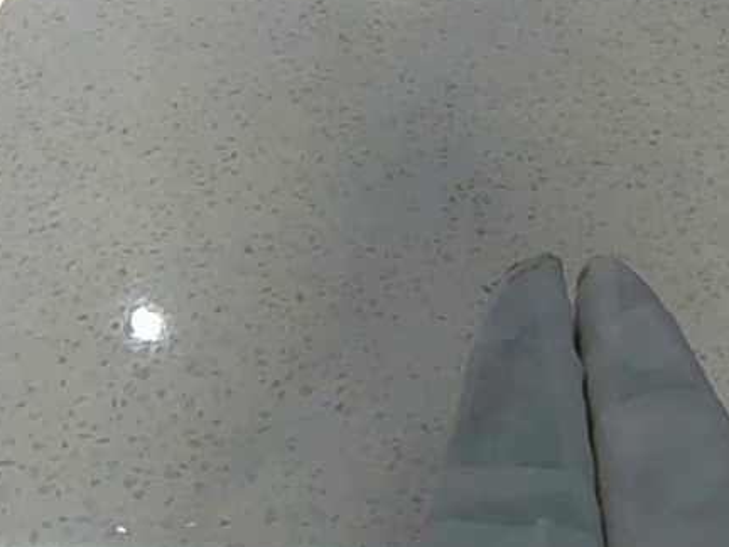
(1) Which is farther out, the point at 589,171 or the point at 250,373?
Solution: the point at 589,171
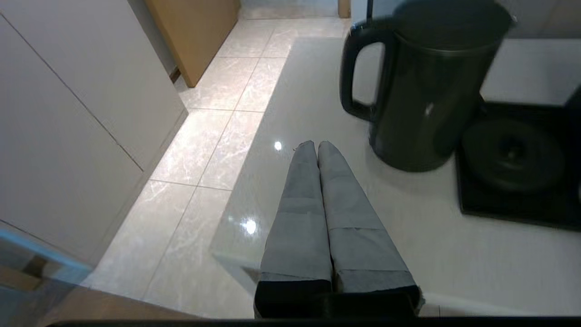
(2) Which is farther out, the tiled floor at pixel 195,150 or the kettle at pixel 427,86?
Solution: the tiled floor
